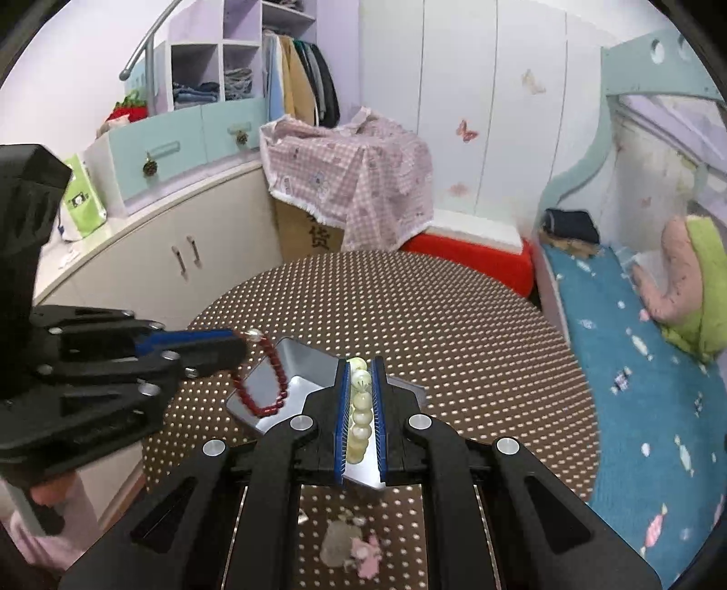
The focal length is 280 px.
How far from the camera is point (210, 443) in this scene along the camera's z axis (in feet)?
0.213

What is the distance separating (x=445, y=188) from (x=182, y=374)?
1.705 m

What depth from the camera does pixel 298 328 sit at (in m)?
0.372

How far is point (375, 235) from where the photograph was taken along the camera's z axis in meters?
1.028

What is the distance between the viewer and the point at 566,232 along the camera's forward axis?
3.687 ft

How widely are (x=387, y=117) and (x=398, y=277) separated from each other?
4.281 ft

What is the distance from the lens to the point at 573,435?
0.225 meters

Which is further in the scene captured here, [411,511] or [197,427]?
[197,427]

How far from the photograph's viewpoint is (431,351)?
13.34 inches

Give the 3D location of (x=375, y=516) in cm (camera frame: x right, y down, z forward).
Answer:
(1.5, 18.4, 19.0)

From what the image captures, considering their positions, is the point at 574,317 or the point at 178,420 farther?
the point at 574,317

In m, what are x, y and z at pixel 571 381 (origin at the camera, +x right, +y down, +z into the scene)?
(0.281, 0.104, 0.282)

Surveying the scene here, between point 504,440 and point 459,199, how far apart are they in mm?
1713

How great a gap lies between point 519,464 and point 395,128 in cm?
149.4

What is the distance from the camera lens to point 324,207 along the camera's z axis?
3.285ft

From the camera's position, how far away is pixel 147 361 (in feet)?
0.295

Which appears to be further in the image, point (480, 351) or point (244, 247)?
point (244, 247)
